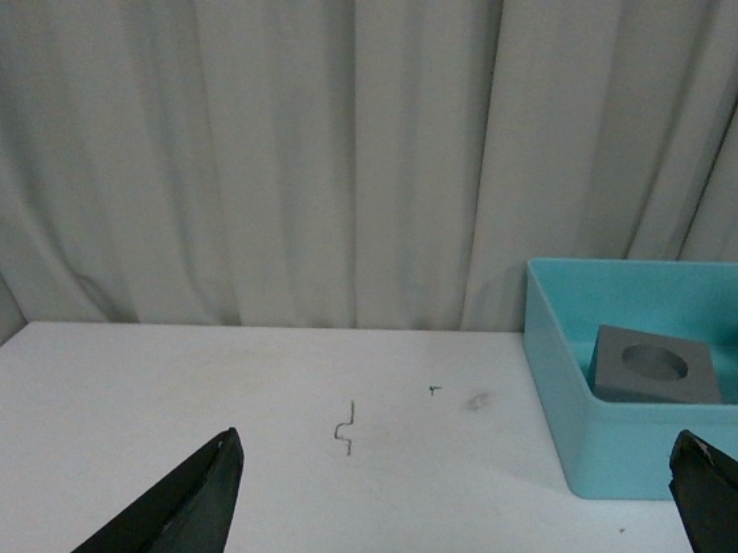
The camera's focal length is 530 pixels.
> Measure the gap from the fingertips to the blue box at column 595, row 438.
The blue box at column 595, row 438 is 30.6 centimeters away.
